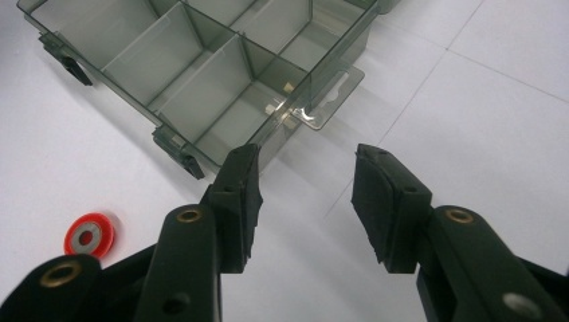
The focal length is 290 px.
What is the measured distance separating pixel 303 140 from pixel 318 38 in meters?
0.079

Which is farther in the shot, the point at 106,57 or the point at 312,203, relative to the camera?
the point at 106,57

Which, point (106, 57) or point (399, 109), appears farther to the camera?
point (106, 57)

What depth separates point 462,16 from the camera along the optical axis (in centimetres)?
19.9

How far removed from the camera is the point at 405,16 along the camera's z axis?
0.668 ft

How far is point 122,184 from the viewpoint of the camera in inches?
7.07

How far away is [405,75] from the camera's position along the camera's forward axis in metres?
0.186

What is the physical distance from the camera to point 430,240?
7.0 cm

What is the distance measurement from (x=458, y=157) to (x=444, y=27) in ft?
0.314

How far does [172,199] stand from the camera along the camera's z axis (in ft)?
0.567

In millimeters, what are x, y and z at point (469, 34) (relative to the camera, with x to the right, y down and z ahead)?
(123, -84, 193)

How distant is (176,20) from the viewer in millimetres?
178

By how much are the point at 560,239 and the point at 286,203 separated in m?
0.138

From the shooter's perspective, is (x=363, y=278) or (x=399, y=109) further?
(x=399, y=109)

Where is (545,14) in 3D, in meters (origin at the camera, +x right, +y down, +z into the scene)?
(0.173, -0.097, 0.192)

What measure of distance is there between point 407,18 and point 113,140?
0.218 metres

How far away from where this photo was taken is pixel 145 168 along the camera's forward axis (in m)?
0.182
